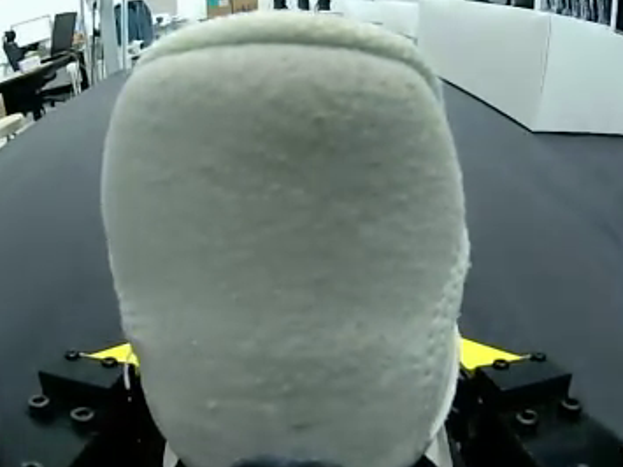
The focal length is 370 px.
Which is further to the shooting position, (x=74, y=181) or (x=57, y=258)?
(x=74, y=181)

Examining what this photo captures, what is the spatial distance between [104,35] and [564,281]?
7.192ft

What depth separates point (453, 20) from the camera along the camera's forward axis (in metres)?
0.48

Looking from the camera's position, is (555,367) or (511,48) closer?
(555,367)

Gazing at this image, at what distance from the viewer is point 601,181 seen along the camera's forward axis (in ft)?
0.88

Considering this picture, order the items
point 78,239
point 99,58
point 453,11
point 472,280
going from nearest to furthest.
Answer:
point 472,280 < point 78,239 < point 453,11 < point 99,58

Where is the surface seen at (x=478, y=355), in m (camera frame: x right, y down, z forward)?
(0.045, 0.034, 0.090)

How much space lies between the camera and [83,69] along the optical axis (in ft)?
5.64

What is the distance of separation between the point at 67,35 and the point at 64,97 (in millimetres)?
2884

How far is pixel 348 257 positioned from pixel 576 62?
43.9cm

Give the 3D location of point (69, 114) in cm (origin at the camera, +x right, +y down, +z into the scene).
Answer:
(-36.6, -17.1, 44.6)

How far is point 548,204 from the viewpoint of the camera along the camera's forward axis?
23.5cm

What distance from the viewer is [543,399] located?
66mm

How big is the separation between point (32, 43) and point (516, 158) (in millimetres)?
5585

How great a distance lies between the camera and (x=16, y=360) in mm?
124

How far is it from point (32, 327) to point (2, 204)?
0.18 metres

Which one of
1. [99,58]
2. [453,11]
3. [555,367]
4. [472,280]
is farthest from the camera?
[99,58]

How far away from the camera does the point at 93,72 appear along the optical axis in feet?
5.65

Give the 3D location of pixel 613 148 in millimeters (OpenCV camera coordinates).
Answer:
(379, -96, 337)

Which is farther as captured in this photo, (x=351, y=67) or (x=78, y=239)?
(x=78, y=239)

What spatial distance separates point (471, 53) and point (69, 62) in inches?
77.45

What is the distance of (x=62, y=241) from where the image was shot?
7.86 inches

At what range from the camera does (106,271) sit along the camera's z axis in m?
0.18
